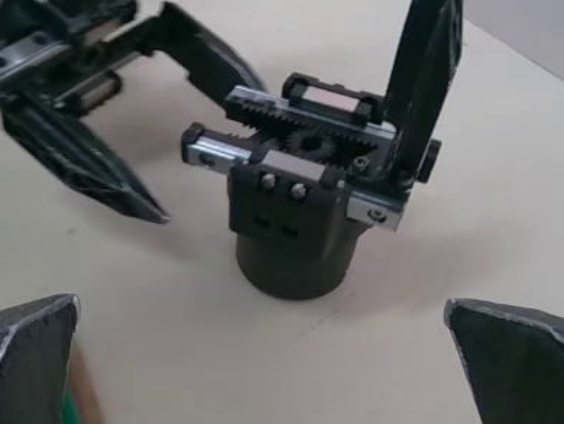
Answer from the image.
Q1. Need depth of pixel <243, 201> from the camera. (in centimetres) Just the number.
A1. 18.8

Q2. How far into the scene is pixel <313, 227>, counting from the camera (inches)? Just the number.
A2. 7.2

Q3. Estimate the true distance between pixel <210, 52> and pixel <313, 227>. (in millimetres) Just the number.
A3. 96

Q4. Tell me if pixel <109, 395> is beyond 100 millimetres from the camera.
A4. yes

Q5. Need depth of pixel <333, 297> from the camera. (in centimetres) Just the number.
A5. 22.2

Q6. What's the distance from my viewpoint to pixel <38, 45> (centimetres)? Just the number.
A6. 20.6

